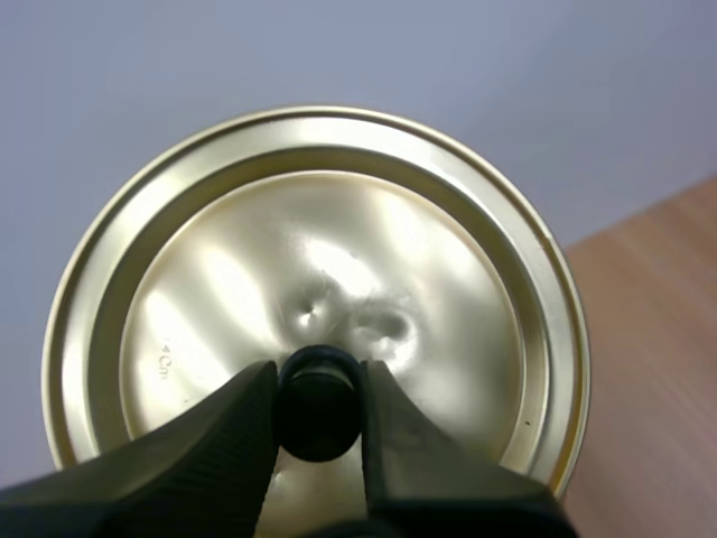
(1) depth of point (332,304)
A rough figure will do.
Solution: Close to 6 inches.
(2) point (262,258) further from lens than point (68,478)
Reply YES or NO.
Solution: YES
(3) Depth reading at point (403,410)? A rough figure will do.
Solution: The depth is 4 inches.
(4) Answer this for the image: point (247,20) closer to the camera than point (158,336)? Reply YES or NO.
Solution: NO
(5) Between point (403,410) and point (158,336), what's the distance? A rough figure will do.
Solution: 4 inches
